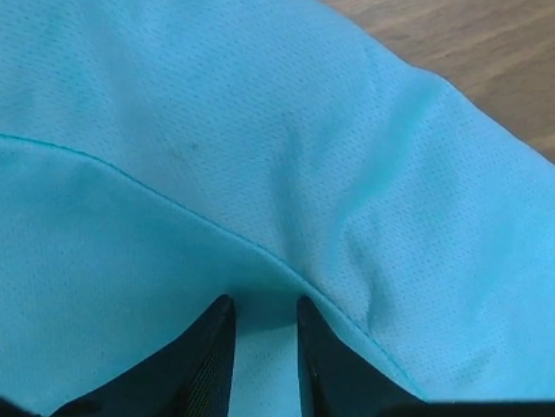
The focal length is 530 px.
claw tip to the turquoise cloth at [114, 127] distance - 61 millimetres
